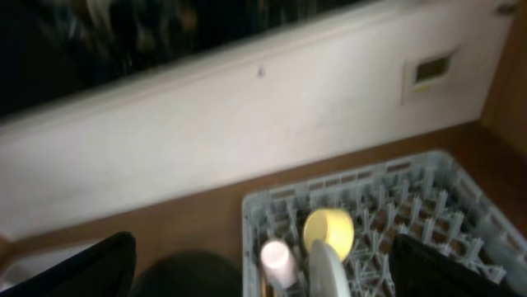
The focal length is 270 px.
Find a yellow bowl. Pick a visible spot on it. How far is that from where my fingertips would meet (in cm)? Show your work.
Where the fingertips would meet: pixel (260, 245), depth ~ 9.5 cm
Yellow bowl: pixel (328, 227), depth ~ 53.0 cm
Ahead = object depth - fingertip depth = 53.0 - 9.5 = 43.5 cm
Right of the fingertips ~ 13.3 cm
Down from the fingertips ~ 12.3 cm
Straight-line distance = sqrt(ahead**2 + right**2 + down**2) = sqrt(43.5**2 + 13.3**2 + 12.3**2) = 47.1 cm
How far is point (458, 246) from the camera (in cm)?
53.5
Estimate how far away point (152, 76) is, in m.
0.665
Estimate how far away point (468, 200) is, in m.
0.546
